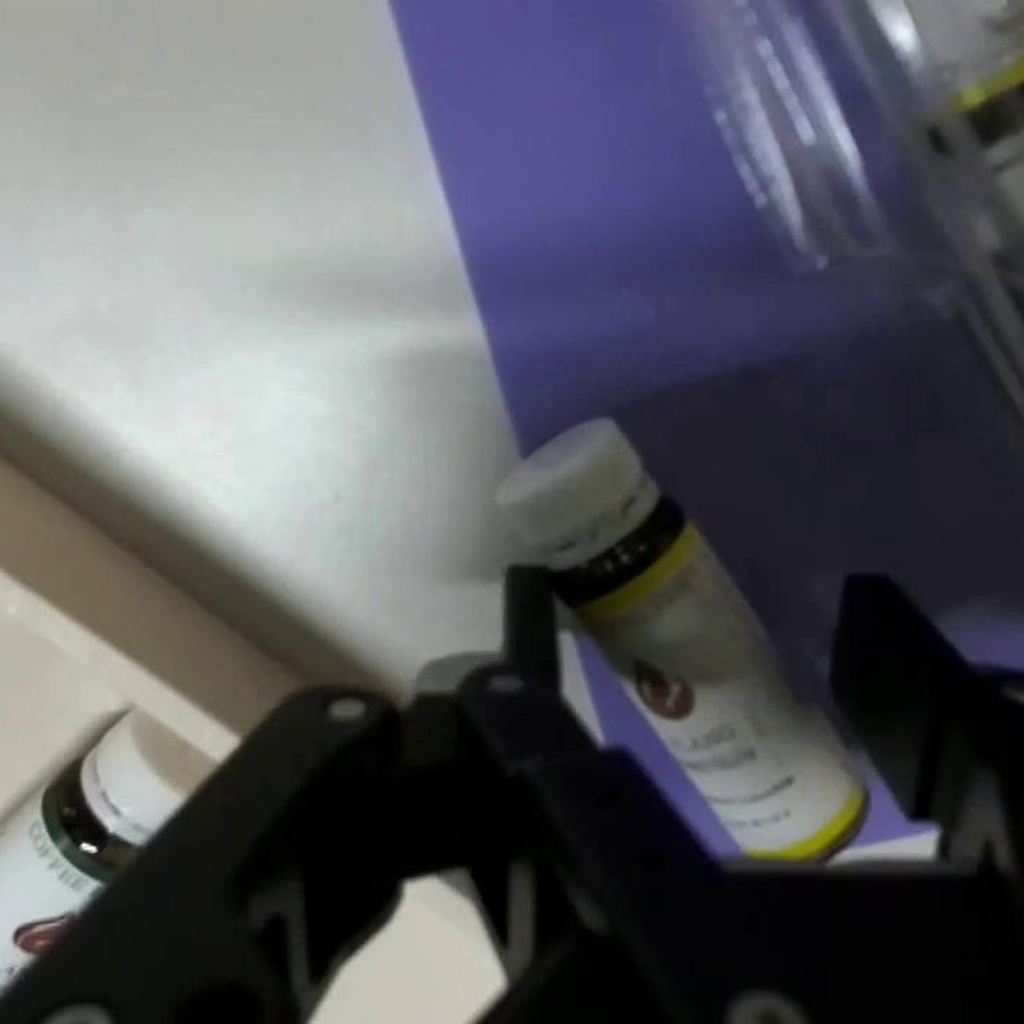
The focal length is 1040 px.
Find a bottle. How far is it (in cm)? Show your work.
Pixel: (734, 711)
Edge pixels: (630, 695), (747, 604)
Size in pixels = √((747 − 630)² + (695 − 604)²) = 148 px
Real size ≈ 2.3 cm
Depth = focal length × real size / size in pixels = 1040 × 2.3 / 148 = 16.2 cm
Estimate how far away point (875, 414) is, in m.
0.168
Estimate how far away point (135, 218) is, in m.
0.161
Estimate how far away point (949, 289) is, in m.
0.158
